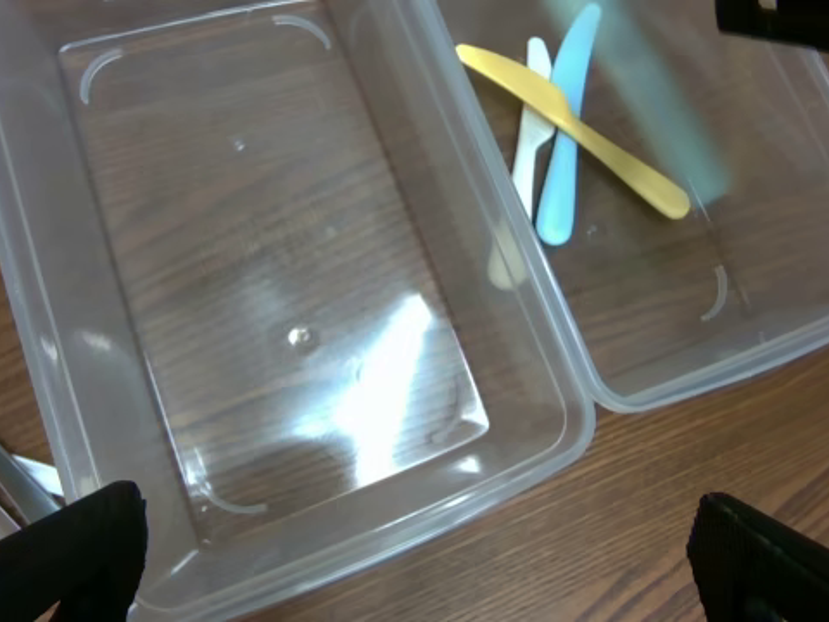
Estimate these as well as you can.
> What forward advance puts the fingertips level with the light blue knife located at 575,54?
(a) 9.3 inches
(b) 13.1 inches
(b) 13.1 inches
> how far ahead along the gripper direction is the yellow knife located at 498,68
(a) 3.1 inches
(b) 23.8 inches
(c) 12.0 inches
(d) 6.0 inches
(c) 12.0 inches
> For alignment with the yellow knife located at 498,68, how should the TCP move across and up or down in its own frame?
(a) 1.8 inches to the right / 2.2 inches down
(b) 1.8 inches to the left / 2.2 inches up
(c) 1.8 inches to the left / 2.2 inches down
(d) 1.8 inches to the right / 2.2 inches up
(d) 1.8 inches to the right / 2.2 inches up
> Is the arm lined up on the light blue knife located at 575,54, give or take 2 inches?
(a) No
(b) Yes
(a) No
